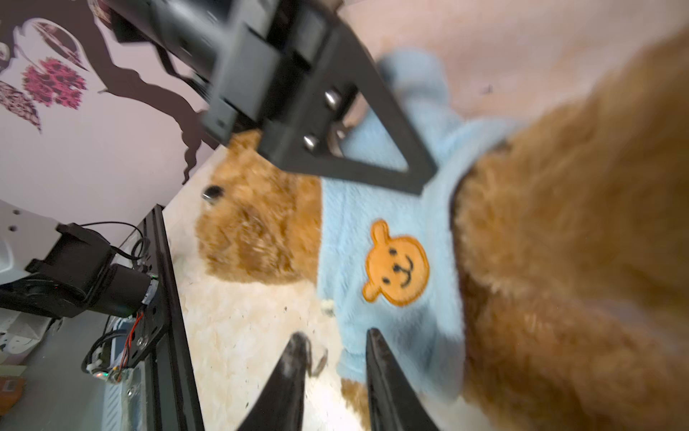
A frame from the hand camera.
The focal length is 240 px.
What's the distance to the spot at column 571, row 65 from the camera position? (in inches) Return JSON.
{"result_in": 8.2}
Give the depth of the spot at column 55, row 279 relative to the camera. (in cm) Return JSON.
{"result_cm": 28.2}
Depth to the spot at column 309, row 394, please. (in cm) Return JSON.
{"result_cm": 18.5}
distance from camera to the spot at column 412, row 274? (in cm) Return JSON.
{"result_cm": 11.9}
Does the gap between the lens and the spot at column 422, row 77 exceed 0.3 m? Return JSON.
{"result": false}
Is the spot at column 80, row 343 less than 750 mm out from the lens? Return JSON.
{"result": true}
